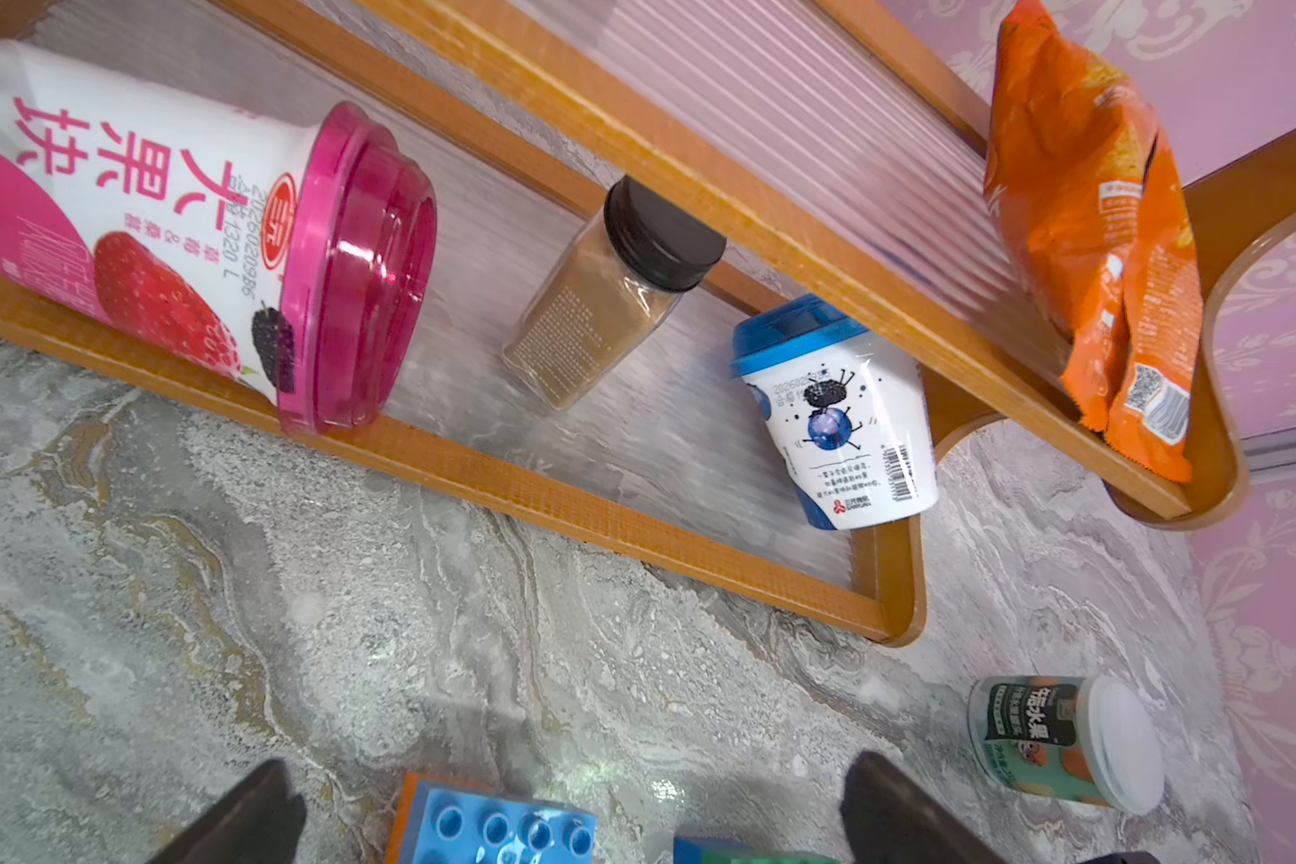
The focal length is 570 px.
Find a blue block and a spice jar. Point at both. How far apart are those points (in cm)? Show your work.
Blue block: pixel (492, 856), depth: about 18.6 cm
Spice jar: pixel (643, 252), depth: about 18.6 cm
Gap across the image: about 19.3 cm
Depth gap = 18.6 - 18.6 = 0.0 cm
Total distance = sqrt(gap across the image^2 + depth gap^2) = sqrt(19.3^2 + 0.0^2) = 19.3 cm
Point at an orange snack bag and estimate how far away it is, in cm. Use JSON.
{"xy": [1074, 140], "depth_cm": 19.4}
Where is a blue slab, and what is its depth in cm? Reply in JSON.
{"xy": [689, 845], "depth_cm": 25.1}
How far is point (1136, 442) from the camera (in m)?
0.218
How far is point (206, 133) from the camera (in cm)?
14.9
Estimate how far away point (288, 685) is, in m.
0.206
